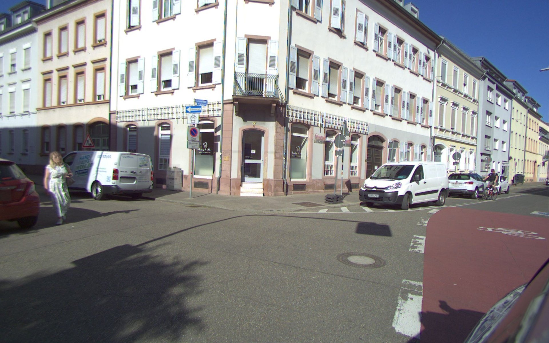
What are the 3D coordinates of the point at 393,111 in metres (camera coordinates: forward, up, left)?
(19.81, 3.78, -8.58)

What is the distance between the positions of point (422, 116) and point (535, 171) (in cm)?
4553

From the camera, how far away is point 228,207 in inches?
408

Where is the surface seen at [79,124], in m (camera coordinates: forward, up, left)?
(19.30, 2.88, 13.03)

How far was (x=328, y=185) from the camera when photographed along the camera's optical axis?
16.0 metres

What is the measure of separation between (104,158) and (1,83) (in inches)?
928

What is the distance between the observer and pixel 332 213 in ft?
30.2

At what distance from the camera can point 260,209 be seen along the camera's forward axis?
10063 mm

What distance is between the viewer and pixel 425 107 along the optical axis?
76.8 ft

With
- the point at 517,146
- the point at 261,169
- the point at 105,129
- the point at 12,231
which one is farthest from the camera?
the point at 517,146

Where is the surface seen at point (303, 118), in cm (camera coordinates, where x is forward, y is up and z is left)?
(1423, 239, -164)

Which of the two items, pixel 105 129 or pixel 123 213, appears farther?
pixel 105 129

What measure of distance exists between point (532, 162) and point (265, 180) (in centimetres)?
5832

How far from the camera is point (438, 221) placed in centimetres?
817

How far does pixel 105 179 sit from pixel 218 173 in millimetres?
4727

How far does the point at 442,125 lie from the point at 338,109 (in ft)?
46.2

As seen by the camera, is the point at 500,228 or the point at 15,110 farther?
the point at 15,110

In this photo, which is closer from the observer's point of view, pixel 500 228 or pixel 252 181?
pixel 500 228

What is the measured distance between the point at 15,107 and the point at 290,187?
82.8 feet

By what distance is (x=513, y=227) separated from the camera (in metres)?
7.54

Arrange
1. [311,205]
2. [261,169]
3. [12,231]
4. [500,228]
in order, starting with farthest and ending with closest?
[261,169], [311,205], [500,228], [12,231]

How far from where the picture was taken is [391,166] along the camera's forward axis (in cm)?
1299

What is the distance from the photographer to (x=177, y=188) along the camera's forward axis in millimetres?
14328
